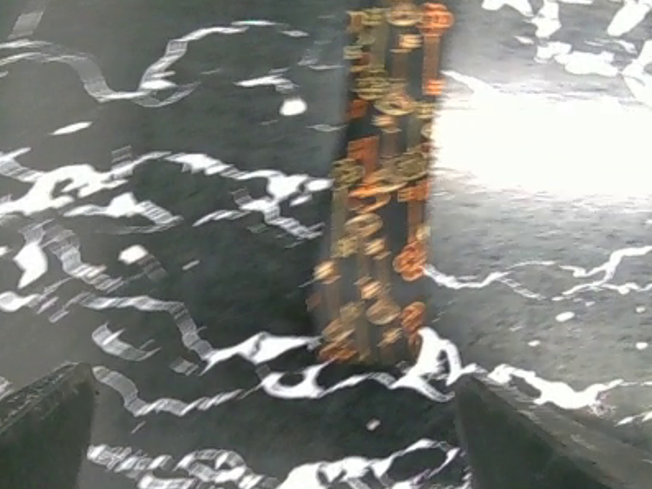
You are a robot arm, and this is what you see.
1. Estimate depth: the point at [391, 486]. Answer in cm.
approximately 25.7 cm
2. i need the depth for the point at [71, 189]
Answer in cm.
approximately 27.1 cm
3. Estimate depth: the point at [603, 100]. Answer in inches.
approximately 9.7 in
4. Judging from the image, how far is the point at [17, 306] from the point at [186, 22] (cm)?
approximately 14.2 cm
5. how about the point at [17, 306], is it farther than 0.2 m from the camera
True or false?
true
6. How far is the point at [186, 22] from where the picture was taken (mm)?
approximately 264 mm
